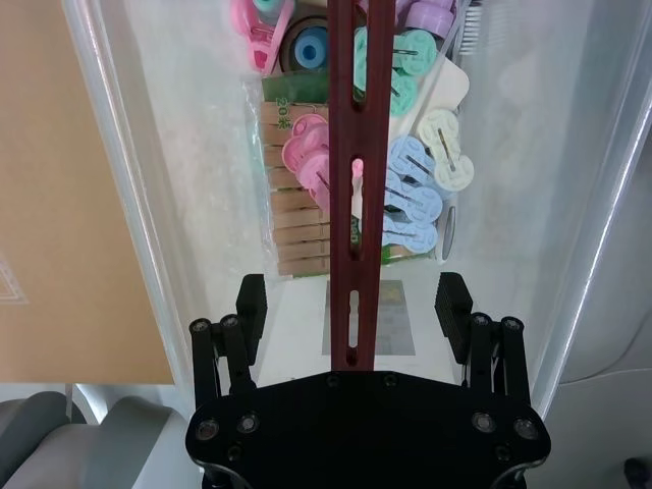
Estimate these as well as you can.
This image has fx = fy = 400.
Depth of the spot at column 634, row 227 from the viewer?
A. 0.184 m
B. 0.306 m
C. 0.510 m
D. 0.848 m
D
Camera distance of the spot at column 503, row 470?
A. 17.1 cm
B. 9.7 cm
B
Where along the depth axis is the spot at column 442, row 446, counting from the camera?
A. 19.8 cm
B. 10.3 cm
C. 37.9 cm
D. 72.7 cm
B
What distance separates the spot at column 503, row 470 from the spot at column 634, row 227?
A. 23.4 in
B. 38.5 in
B
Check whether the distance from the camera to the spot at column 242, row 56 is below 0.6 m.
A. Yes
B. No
A
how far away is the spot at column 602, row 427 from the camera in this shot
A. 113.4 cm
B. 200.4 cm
A
